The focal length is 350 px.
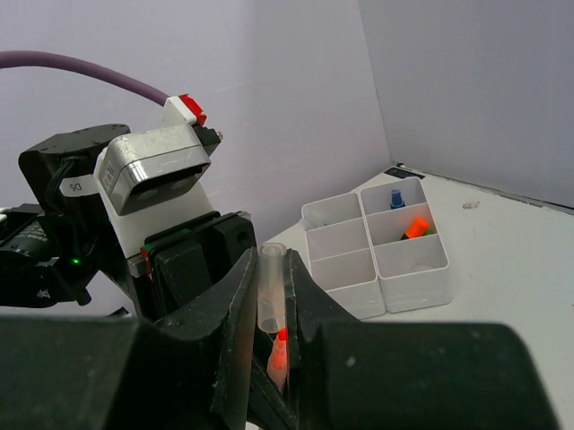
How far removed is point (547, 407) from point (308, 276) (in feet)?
0.274

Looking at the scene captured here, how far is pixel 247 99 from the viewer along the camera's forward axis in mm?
715

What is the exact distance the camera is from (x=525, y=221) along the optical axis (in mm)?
576

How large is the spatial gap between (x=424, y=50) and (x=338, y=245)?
1.402 ft

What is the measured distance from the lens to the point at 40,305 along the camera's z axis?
263 mm

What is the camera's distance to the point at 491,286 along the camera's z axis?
49.3 centimetres

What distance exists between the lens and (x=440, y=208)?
0.682m

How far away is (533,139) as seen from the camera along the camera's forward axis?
0.589 meters

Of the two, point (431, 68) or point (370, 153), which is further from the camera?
point (370, 153)

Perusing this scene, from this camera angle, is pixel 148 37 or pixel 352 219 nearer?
pixel 352 219

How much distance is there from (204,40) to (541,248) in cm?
66.3

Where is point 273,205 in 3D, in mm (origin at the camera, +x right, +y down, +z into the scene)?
(-33, -35, 821)

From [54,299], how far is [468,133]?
721 mm

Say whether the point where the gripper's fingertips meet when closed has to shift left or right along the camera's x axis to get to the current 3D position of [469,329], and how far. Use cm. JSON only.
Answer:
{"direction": "right", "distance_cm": 2.4}

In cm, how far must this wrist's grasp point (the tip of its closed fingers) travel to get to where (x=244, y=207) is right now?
64.9

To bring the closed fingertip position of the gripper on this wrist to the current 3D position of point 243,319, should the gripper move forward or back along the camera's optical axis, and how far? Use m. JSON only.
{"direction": "back", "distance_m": 0.060}

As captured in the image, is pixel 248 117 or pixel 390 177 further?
pixel 390 177

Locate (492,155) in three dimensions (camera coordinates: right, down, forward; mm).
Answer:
(394, -125, 668)

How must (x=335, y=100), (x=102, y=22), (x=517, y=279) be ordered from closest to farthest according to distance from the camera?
1. (x=517, y=279)
2. (x=102, y=22)
3. (x=335, y=100)

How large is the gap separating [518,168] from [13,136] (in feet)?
2.865

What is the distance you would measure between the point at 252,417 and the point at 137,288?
0.308 feet

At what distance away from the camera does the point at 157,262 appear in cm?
17.3

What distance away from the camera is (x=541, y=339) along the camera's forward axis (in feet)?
1.342

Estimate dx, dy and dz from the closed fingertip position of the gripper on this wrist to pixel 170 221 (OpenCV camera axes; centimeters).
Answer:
(-6.0, -1.6, 5.0)

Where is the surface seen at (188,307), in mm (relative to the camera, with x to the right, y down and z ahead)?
(-24, 22, 86)

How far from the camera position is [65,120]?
588 millimetres

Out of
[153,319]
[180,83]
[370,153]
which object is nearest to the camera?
[153,319]
